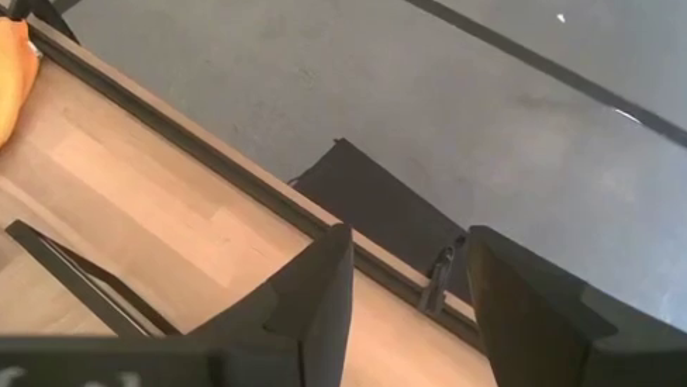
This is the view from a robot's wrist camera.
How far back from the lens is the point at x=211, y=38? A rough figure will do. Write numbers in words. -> One hundred sixty-nine centimetres.
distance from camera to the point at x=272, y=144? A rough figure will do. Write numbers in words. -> One hundred fifty-one centimetres.
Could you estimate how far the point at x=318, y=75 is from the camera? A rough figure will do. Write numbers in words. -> One hundred sixty-three centimetres.
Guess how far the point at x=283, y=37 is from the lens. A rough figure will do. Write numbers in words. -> One hundred seventy centimetres.
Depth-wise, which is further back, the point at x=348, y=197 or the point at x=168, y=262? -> The point at x=348, y=197.
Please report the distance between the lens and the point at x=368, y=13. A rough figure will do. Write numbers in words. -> One hundred seventy-six centimetres.
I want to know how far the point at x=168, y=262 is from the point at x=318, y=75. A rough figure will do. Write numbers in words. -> One hundred twenty-three centimetres.
